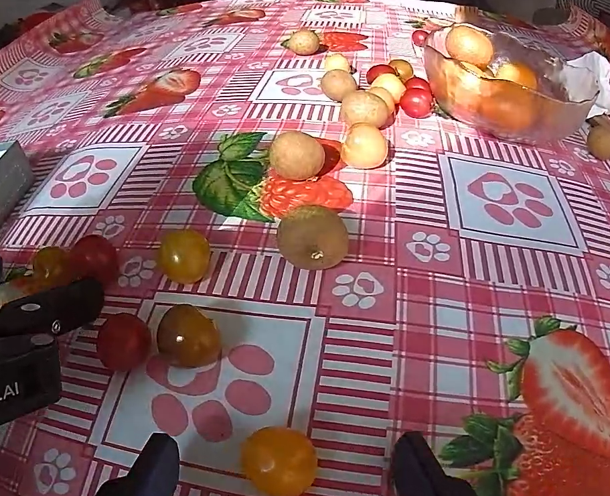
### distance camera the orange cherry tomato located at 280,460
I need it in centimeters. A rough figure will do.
10 centimeters

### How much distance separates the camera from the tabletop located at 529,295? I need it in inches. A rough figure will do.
6 inches

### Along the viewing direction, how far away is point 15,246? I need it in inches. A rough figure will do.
8 inches

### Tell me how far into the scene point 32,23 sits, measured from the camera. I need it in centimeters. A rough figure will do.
156 centimeters

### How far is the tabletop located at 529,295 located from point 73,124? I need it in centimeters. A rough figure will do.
35 centimeters

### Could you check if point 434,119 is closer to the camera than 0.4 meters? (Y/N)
Y

